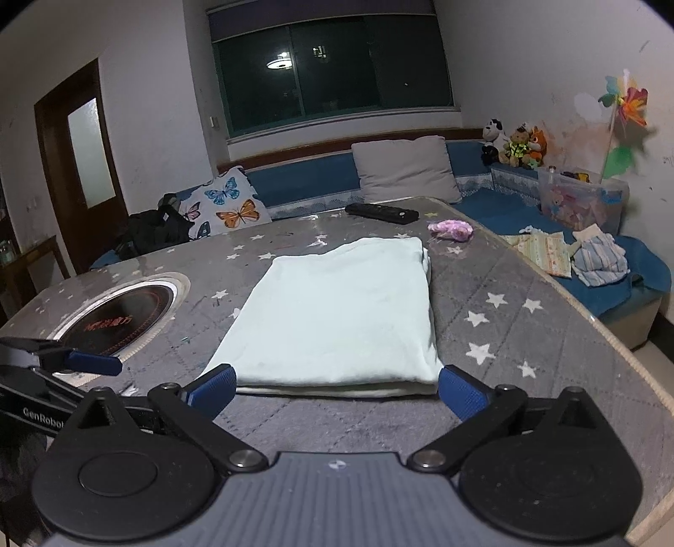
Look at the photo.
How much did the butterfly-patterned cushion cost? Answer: I can't tell its price from the photo.
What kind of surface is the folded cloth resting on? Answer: A table with a grey star-print cover
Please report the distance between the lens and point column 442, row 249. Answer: About 396 mm
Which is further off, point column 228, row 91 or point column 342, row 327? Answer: Point column 228, row 91
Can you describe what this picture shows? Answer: A black gripper with blue pads faces a folded pale cloth on a covered table, with a blue bench, cushions, stuffed toys and a dark window behind it.
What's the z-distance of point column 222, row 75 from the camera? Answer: About 2178 mm
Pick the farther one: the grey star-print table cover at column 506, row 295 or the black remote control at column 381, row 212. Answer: The black remote control
